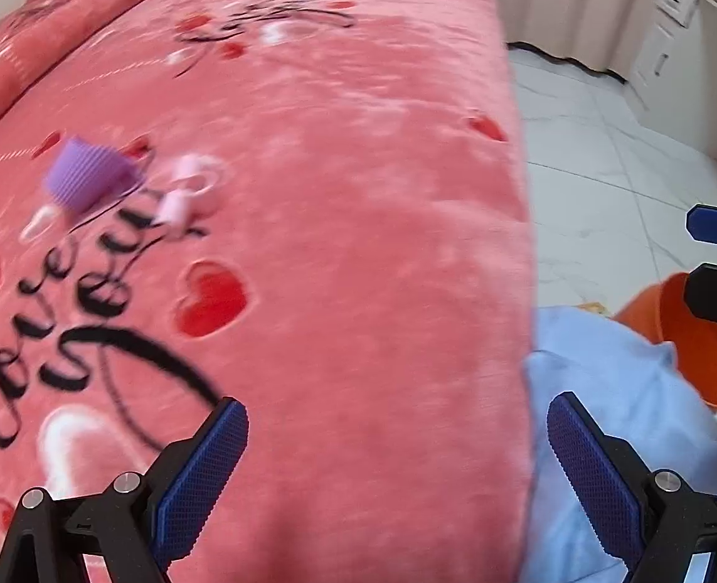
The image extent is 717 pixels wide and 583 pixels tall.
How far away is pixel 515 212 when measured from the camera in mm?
301

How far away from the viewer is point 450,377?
0.210 m

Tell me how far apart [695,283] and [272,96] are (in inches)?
15.14

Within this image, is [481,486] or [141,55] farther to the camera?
[141,55]

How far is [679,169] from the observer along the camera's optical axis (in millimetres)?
1104

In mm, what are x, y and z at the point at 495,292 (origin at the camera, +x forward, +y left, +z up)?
(252, -93, 0)

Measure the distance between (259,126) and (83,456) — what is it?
29.9 cm

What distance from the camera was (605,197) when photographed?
0.990 meters

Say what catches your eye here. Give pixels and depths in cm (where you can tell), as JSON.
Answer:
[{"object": "pink bedspread", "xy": [336, 183], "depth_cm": 27.8}, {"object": "orange bin", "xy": [706, 353], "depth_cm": 44.5}, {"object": "small pale pink scrap", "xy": [185, 192], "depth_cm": 25.9}, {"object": "purple ribbed cup", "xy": [85, 177], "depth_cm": 25.6}, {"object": "white desk", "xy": [712, 58]}, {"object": "light blue garment", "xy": [618, 409], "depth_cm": 18.8}]

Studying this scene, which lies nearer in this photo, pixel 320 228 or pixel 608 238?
pixel 320 228

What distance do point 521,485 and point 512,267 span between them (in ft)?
0.508

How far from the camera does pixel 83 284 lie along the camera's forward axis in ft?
0.809

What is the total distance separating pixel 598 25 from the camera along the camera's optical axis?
122.6 centimetres

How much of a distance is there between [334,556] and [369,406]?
8.1 cm

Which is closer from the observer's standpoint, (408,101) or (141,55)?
(408,101)

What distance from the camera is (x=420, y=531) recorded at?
16.6 cm

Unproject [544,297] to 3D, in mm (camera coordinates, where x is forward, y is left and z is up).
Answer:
(816, -425, -13)

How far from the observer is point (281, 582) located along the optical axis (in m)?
0.147
